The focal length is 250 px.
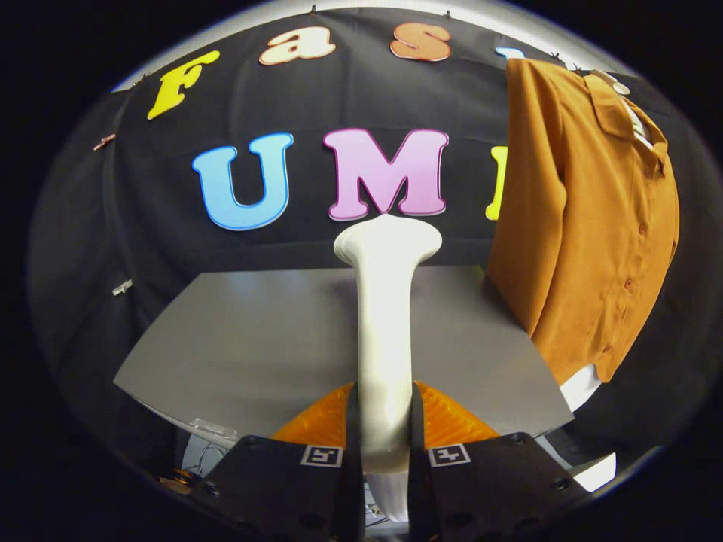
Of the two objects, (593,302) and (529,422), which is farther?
(593,302)

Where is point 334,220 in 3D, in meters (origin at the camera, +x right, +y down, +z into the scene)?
(-0.081, -0.170, 0.713)

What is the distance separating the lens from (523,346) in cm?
21.6

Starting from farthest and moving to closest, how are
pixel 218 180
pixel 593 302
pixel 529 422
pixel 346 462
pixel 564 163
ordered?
pixel 218 180, pixel 593 302, pixel 564 163, pixel 529 422, pixel 346 462

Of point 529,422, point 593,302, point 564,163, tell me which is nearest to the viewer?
point 529,422

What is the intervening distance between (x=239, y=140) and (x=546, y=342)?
2.755ft

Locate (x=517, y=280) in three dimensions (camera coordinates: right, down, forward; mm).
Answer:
(187, 11, 256)

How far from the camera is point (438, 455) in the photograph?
56 millimetres

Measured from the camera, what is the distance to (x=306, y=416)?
3.72 inches

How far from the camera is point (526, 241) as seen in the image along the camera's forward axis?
22.1cm

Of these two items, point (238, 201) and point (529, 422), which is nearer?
point (529, 422)

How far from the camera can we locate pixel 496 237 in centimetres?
29.7

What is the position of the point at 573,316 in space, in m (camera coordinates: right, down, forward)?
(0.260, 0.062, 0.216)

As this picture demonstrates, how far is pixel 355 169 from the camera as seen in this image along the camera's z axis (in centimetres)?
63.3

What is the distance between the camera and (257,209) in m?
0.658

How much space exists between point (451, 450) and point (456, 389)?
0.147 m

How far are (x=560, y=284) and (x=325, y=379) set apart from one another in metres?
0.270

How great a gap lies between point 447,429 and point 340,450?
0.153ft

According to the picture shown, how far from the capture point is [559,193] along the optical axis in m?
0.164

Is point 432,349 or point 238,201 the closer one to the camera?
point 432,349

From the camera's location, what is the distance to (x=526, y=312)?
0.240m

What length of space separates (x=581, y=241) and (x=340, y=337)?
0.291 meters

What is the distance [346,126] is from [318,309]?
0.570 meters
